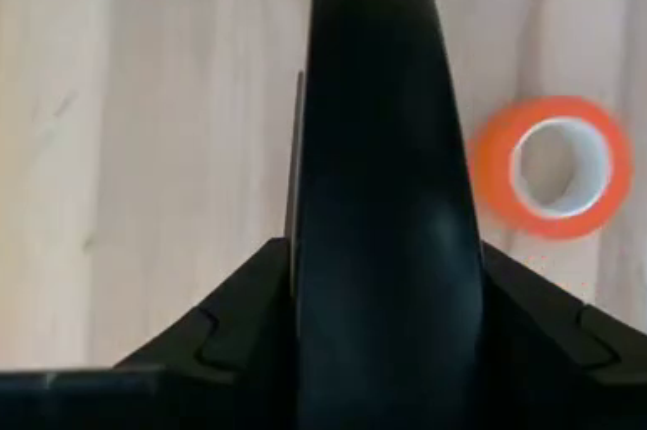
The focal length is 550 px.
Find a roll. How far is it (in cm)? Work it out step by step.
Position in the image: (565, 220)
Edge pixels: (550, 97), (550, 238)
Span in pixels = 238 − 97 = 141 px
True span ≈ 6.0 cm
Distance from the camera = focal length × true span ÷ span in pixels = 550 × 6.0 ÷ 141 = 23.4 cm
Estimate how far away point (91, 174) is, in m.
0.24
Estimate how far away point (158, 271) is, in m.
0.25
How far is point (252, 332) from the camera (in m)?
0.07
